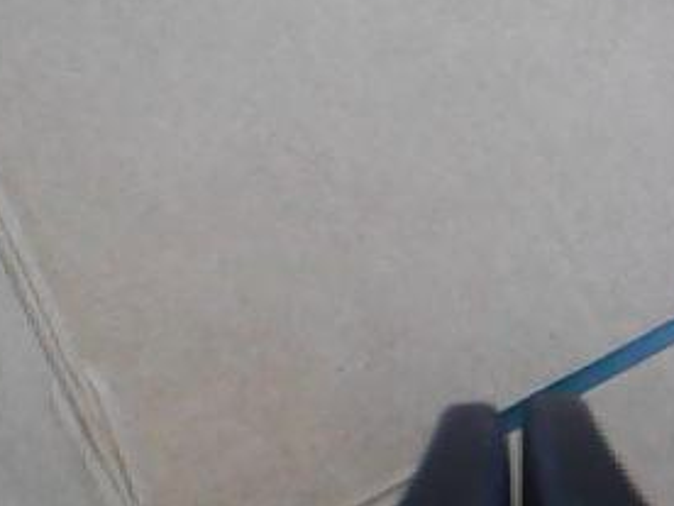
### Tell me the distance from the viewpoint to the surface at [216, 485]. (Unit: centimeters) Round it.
Looks like 20 centimeters.

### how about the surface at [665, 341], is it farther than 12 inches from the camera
Nope

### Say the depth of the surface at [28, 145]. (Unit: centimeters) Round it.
Close to 20 centimeters.

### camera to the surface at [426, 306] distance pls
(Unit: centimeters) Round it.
About 20 centimeters from the camera.

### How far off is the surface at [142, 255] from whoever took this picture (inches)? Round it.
It's about 8 inches away.

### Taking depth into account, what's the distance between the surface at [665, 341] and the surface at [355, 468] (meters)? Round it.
I'd say 0.05 meters.

